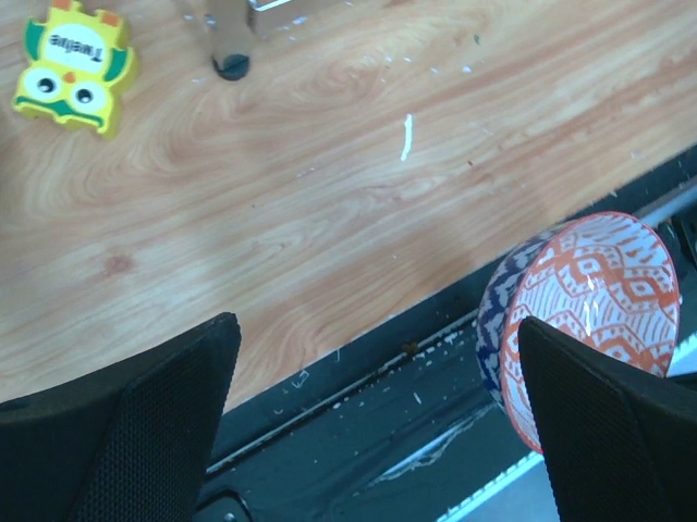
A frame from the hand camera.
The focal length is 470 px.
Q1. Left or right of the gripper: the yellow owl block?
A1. Left

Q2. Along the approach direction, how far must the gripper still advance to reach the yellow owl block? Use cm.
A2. About 16.7 centimeters

